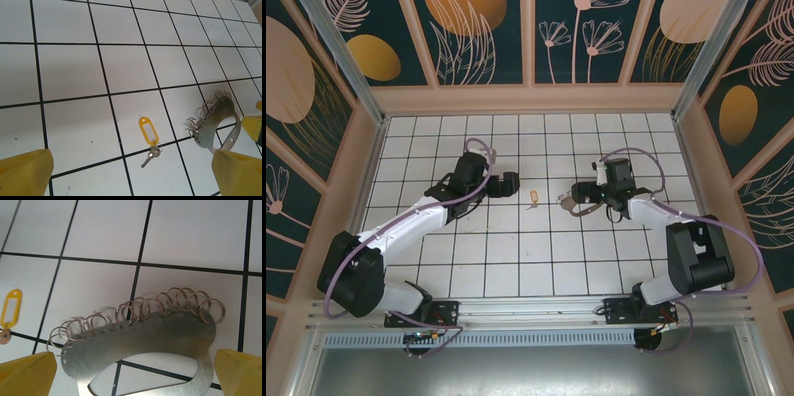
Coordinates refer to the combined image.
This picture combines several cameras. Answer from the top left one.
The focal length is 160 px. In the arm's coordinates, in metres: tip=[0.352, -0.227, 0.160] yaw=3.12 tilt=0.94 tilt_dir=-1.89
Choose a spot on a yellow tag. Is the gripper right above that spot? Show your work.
Yellow tag: at (147, 131)
Going straight down, the gripper lands at: (91, 164)
Gap right in the picture ≈ 0.087 m
Gap up in the picture ≈ 0.052 m
Picture right, in the arm's axes = (cos(yaw), sin(yaw)) = (cos(3.12), sin(3.12)) = (-1.000, 0.022)
Picture up, in the arm's axes = (-sin(yaw), cos(yaw)) = (-0.022, -1.000)
Move = gap right × picture right + gap up × picture up = 0.087 × (-1.000, 0.022) + 0.052 × (-0.022, -1.000) = (-0.088, -0.050) m
New position = tip + move = (0.352, -0.227) + (-0.088, -0.050) = (0.264, -0.277) m
Length of the move = √((-0.088)² + (-0.050)²) = 0.101 m
Lined up (within 0.02 m)? 0.101 ≥ 0.02, so no
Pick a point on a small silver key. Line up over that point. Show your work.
Small silver key: at (151, 155)
Going straight down, the gripper lands at: (91, 164)
Gap right in the picture ≈ 0.092 m
Gap up in the picture ≈ 0.015 m
Picture right, in the arm's axes = (cos(yaw), sin(yaw)) = (cos(3.12), sin(3.12)) = (-1.000, 0.022)
Picture up, in the arm's axes = (-sin(yaw), cos(yaw)) = (-0.022, -1.000)
Move = gap right × picture right + gap up × picture up = 0.092 × (-1.000, 0.022) + 0.015 × (-0.022, -1.000) = (-0.092, -0.013) m
New position = tip + move = (0.352, -0.227) + (-0.092, -0.013) = (0.260, -0.240) m
Length of the move = √((-0.092)² + (-0.013)²) = 0.093 m
Lined up already (within 0.02 m)? 0.093 ≥ 0.02, so no
